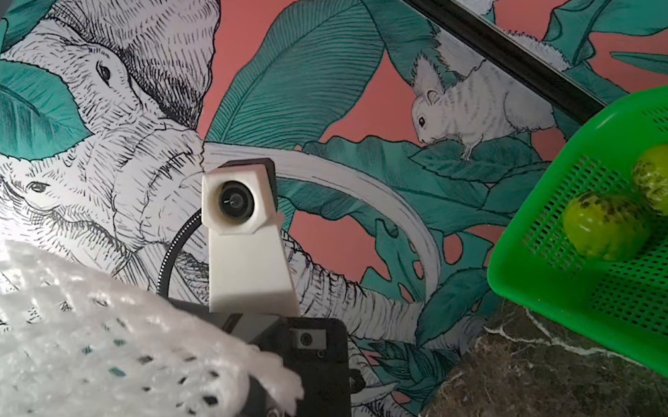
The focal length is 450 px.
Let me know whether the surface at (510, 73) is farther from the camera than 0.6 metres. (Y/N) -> Y
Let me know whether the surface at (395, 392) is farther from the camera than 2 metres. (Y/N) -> N
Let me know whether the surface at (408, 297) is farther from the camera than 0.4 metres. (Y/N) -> Y
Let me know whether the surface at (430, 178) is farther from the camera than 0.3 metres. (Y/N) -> Y
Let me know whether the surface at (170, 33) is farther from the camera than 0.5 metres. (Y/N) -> Y
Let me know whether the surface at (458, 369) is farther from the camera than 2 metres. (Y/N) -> N
